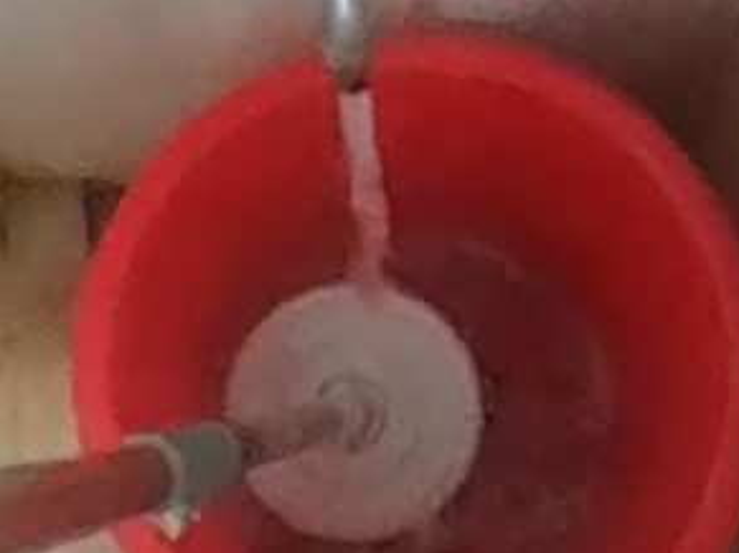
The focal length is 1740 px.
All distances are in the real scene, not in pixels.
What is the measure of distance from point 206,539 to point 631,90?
39.7cm

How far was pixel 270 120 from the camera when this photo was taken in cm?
94.4

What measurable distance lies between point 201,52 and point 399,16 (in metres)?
0.127

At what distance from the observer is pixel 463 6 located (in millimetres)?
1020

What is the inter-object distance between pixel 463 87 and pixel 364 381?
0.225 metres

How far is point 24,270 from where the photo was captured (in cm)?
123.1

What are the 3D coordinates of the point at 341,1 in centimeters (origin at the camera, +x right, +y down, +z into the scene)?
(-1.1, -11.2, 70.2)

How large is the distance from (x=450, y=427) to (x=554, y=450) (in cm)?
10.7

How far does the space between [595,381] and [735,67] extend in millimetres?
222

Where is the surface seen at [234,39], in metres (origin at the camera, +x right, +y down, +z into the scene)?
(-0.080, -0.142, 1.034)

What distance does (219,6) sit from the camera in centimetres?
99.4

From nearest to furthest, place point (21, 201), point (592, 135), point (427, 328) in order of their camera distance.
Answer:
point (592, 135) → point (427, 328) → point (21, 201)

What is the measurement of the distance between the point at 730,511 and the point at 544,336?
28.9 centimetres

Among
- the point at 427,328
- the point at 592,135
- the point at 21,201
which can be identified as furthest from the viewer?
the point at 21,201

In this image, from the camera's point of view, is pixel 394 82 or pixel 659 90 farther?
pixel 659 90

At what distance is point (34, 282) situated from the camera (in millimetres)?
1235

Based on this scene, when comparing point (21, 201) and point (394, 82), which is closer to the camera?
point (394, 82)

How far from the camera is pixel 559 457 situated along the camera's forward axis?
112.3 centimetres

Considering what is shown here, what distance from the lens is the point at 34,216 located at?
4.023 feet

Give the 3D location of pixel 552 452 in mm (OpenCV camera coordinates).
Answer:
(118, 114, 1124)

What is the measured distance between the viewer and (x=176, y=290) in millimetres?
968

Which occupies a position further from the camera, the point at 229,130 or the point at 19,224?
the point at 19,224

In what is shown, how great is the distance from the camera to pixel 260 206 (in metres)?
1.001
